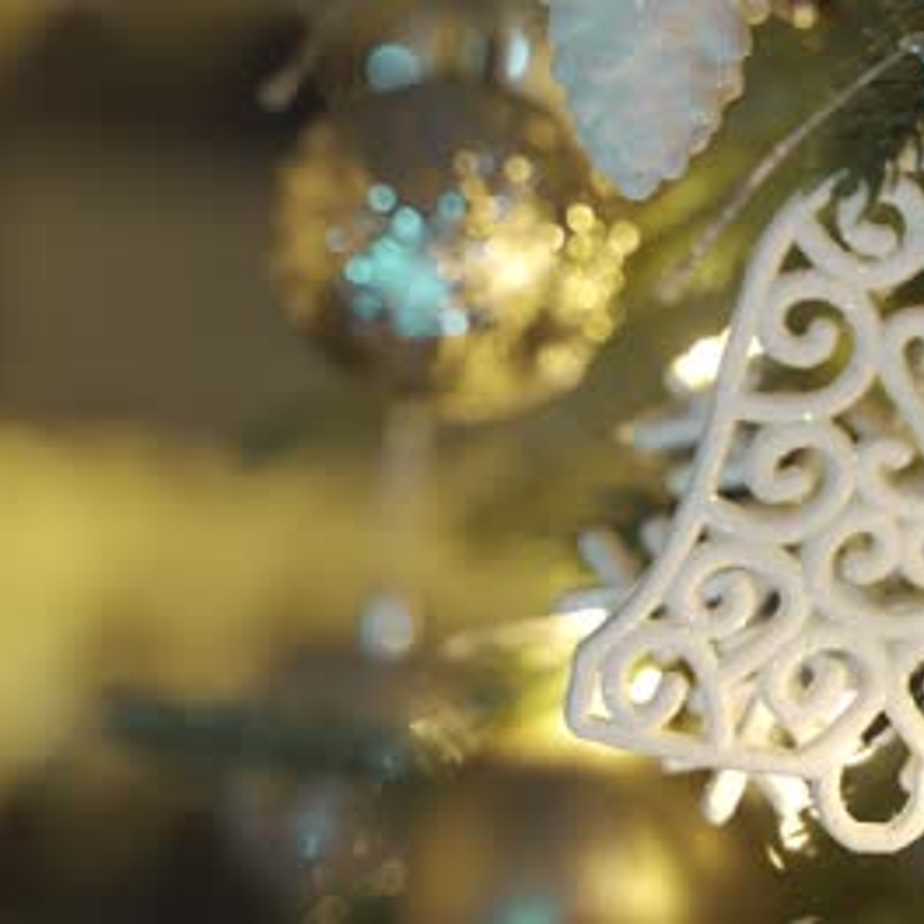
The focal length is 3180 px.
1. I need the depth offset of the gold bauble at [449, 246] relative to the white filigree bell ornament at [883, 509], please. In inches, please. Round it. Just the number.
6
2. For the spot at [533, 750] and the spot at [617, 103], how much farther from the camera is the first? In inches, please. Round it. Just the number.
6
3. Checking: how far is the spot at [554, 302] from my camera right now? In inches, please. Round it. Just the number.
23
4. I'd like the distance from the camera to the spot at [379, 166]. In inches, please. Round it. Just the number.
23
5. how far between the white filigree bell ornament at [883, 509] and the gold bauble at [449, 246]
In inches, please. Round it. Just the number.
7
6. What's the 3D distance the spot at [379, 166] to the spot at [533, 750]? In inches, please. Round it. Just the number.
4
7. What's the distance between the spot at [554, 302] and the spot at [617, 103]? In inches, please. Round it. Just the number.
7
